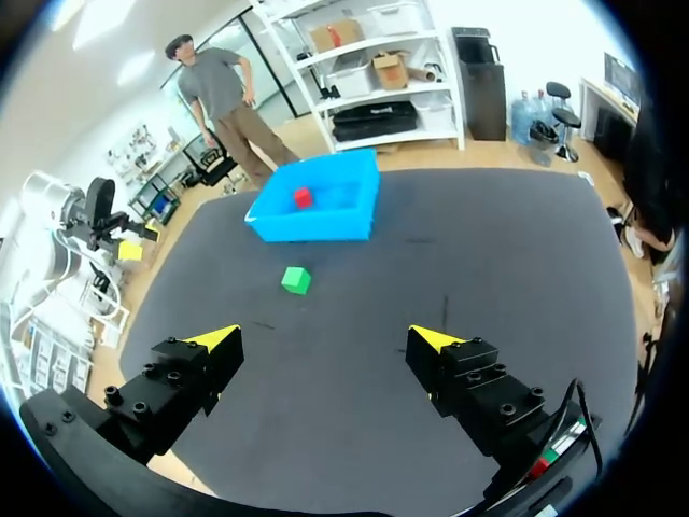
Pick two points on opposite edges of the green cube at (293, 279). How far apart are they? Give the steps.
Real size ≈ 4.3 cm
Edges: (283, 277), (310, 283)
Size in the image = sqrt((310 - 283)^2 + (283 - 277)^2) = 28 px
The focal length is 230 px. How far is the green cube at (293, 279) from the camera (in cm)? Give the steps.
Depth = focal length * real size / size in the image = 230 * 4.3 / 28 = 35.3 cm
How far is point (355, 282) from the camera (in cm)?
32.7
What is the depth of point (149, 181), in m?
2.94
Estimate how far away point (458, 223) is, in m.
0.32
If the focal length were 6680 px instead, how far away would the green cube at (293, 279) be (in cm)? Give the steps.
Depth = focal length * real size / size in the image = 6680 * 4.3 / 28 = 1025.9 cm
